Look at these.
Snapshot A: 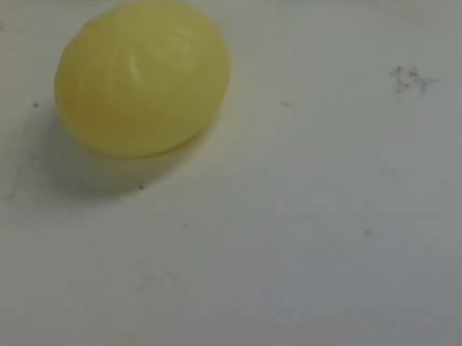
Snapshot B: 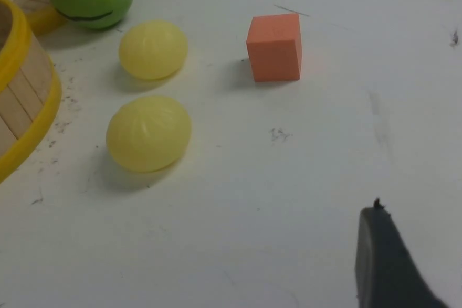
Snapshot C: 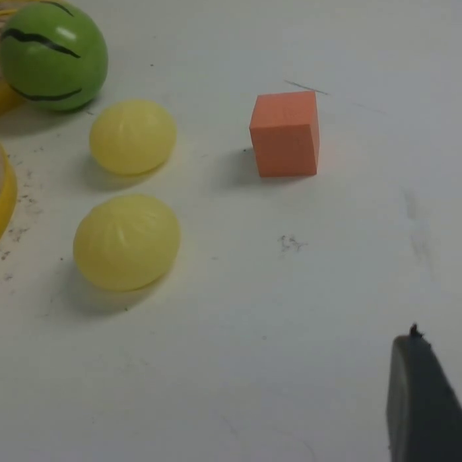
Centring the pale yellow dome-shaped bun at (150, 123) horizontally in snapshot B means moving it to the right.
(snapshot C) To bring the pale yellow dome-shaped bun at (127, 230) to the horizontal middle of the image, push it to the right.
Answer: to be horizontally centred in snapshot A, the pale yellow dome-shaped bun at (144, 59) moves right.
